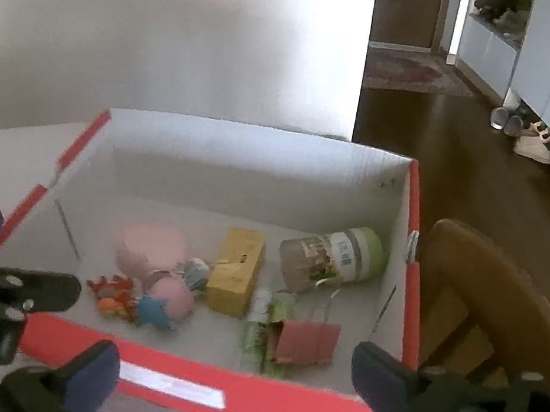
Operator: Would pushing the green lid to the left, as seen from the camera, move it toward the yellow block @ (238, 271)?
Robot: yes
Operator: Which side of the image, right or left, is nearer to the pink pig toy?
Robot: left
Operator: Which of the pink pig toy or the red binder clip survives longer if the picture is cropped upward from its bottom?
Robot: the pink pig toy
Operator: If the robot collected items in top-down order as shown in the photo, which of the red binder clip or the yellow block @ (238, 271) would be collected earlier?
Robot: the yellow block
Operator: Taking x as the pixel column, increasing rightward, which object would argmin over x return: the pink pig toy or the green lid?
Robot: the pink pig toy
